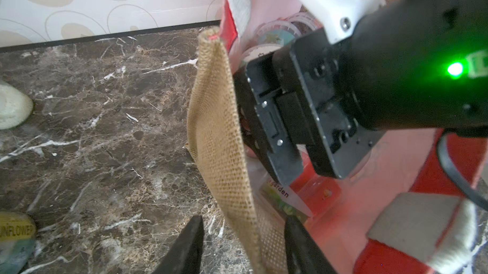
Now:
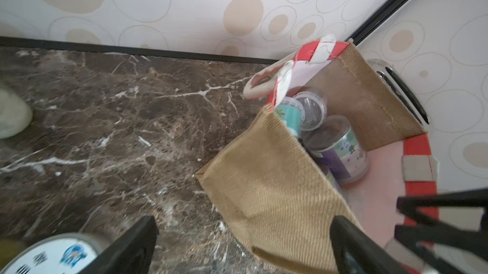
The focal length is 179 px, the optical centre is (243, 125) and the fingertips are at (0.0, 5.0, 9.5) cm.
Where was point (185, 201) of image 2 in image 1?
[175, 174]
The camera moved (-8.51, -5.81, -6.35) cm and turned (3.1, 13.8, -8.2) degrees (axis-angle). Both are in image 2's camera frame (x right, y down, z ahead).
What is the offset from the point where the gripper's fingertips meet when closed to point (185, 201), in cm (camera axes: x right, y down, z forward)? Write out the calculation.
In image 1: (175, 174)
Lens distortion: small
Without the rotation = (175, 174) rotated by (-3.1, -13.8, 8.2) degrees = (109, 177)
Disparity in x = 109 − 185 = -76 px
Pixels from centre = 109 − 243 = -134 px
Depth = (focal length × move right − pixels from centre × move ahead) / disparity = (179 × (-8.51) − (-134) × (-6.35)) / (-76) = (-1523.29 − 850.9) / (-76) = -2374.19 / (-76) = 31.2 cm
Right of the camera ≈ -10.1 cm
Down from the camera ≈ 12.6 cm
Offset = (right, down, depth) − fingertips = (-10.1, 12.6, 31.2) − (0.0, 5.0, 9.5) = (-10.1, 7.6, 21.7) cm
Between the fingers? no
